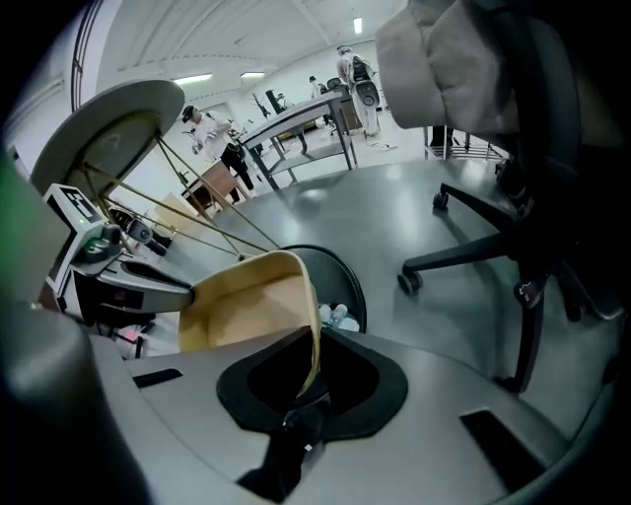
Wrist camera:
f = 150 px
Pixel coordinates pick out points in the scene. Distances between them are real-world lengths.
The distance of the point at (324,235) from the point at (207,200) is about 71.5 in.
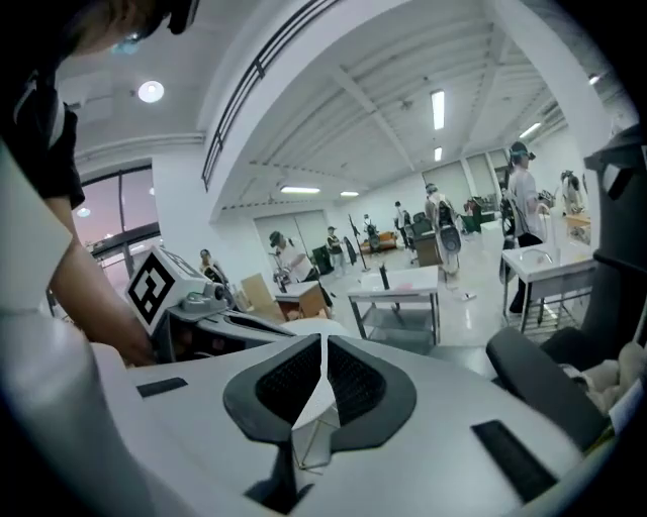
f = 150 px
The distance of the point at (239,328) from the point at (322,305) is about 77.6 in.
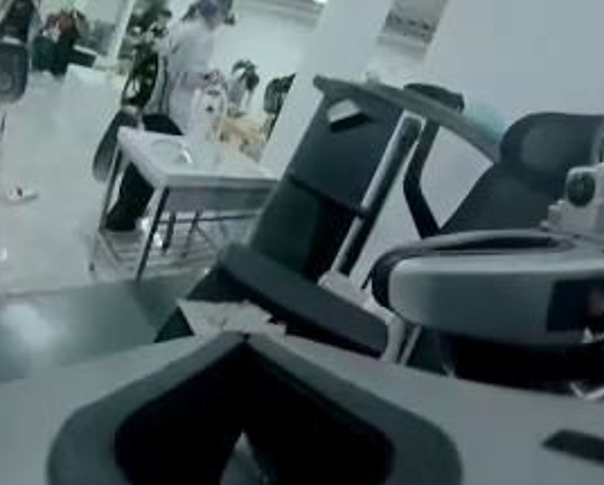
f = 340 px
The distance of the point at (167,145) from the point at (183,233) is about 27.0 in.
